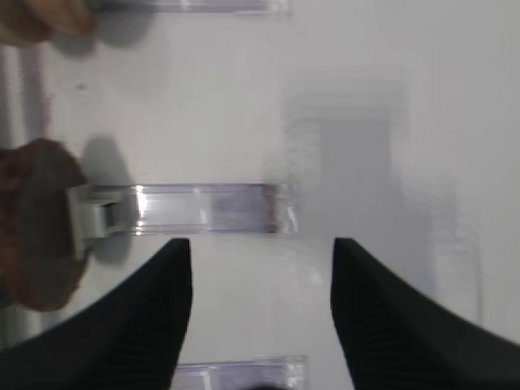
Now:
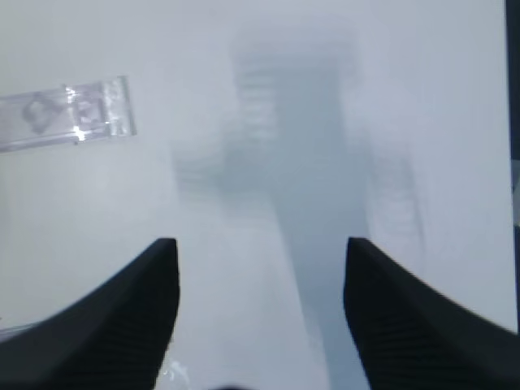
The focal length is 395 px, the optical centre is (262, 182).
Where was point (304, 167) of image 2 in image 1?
[464, 77]
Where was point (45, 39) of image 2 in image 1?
out of view
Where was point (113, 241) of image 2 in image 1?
[264, 116]
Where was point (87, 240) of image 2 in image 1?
[241, 109]
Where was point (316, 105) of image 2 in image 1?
[488, 14]
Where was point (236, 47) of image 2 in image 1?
out of view
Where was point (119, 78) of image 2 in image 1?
out of view
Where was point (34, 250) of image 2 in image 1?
[191, 109]
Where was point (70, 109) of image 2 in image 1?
out of view
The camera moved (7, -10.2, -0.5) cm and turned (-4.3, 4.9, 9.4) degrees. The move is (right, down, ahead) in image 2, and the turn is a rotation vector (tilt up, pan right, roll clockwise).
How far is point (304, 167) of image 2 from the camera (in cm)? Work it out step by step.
Match in image 1: (464, 77)
Lens distortion: small
Without the rotation = (464, 77) rotated by (4.3, -4.9, -9.4) degrees = (406, 20)
Parallax in y = 20 − 167 = -147 px
Pixels from centre = 20 − 182 = -162 px
Depth = (focal length × move down − pixels from centre × move ahead) / parallax = (395 × (-10.2) − (-162) × (-0.5)) / (-147) = (-4029 − 81) / (-147) = -4110 / (-147) = 28.0 cm
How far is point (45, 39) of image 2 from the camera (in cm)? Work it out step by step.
Match in image 1: out of view, so can't triangulate
Depth by eye ≈ 24.3 cm
